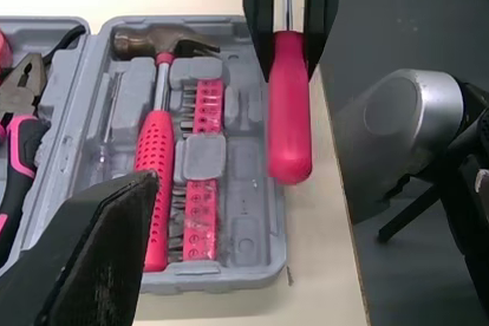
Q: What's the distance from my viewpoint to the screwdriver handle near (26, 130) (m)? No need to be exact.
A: 0.26 metres
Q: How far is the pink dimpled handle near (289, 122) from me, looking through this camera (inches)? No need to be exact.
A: 8 inches
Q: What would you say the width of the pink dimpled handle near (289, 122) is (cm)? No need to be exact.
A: 2 centimetres
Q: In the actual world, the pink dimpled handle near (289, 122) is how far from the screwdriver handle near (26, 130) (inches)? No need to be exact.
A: 6 inches
